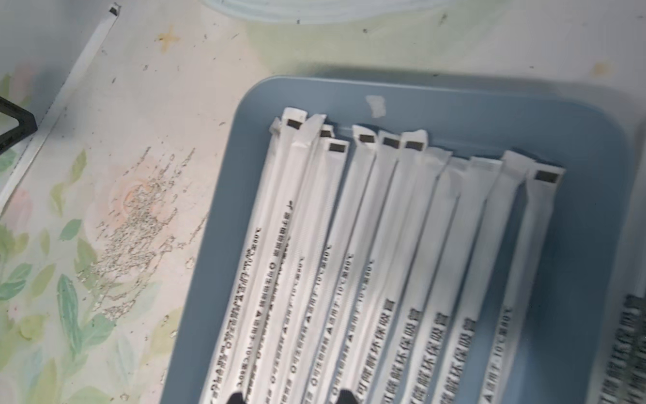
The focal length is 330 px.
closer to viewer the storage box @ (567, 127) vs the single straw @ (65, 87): storage box
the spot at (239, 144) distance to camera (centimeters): 20.4
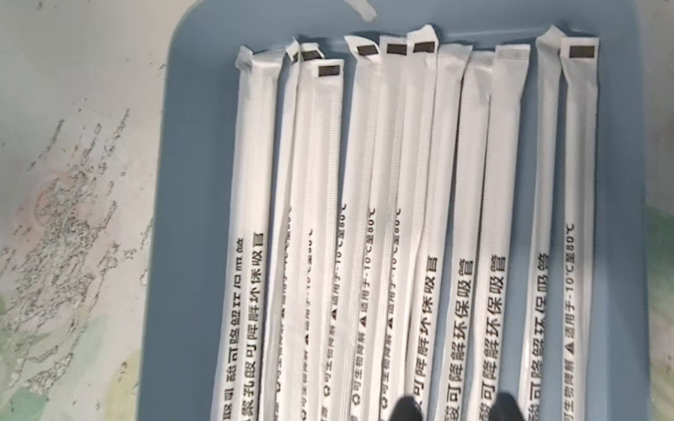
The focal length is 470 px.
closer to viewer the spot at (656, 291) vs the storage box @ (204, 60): spot at (656, 291)
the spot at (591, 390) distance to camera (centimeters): 17.1
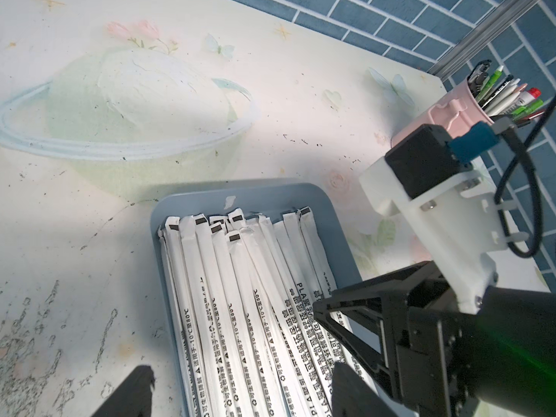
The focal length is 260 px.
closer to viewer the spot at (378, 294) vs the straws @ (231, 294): spot at (378, 294)
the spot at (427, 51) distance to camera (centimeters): 67.4
